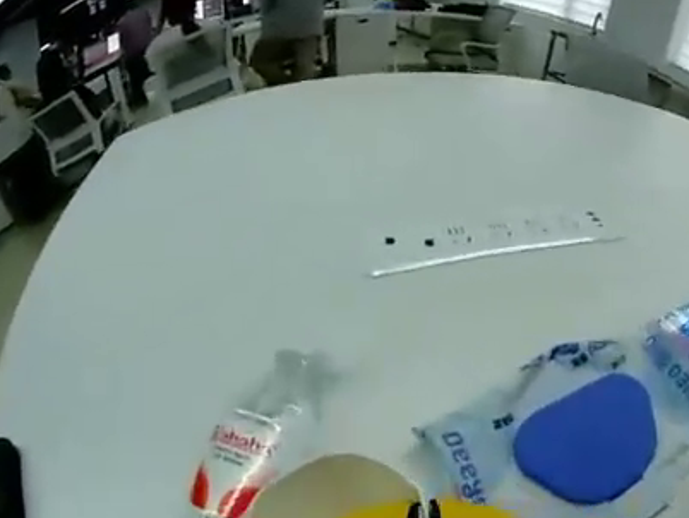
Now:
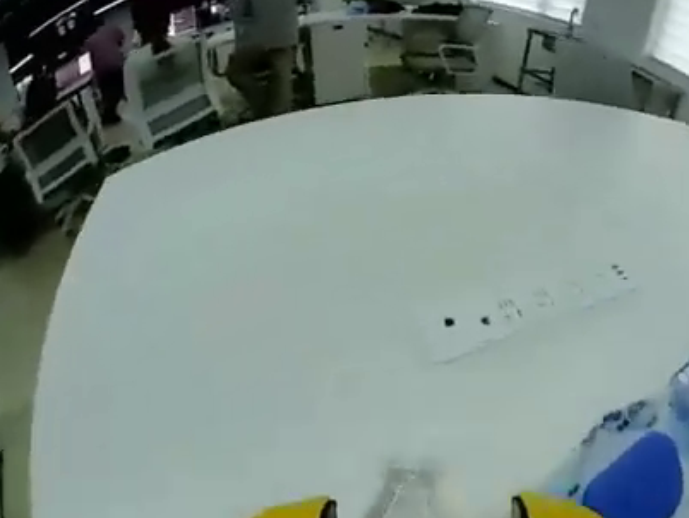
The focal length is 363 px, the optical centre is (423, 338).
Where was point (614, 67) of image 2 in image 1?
[630, 68]
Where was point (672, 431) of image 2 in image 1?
[645, 377]
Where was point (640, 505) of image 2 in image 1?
[594, 455]
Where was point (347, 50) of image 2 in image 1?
[371, 44]
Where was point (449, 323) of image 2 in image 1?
[390, 242]
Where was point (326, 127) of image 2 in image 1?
[321, 94]
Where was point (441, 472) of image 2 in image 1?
[347, 374]
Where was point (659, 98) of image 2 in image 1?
[677, 103]
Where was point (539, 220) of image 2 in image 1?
[512, 169]
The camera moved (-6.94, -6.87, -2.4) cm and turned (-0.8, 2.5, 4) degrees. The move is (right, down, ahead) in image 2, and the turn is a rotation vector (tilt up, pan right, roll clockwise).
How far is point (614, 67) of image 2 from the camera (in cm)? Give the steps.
In image 1: (630, 68)
Lens distortion: too large to triangulate
Depth: about 107.2 cm
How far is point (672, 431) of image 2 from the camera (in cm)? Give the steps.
In image 1: (645, 377)
Lens distortion: too large to triangulate
Depth: about 26.4 cm
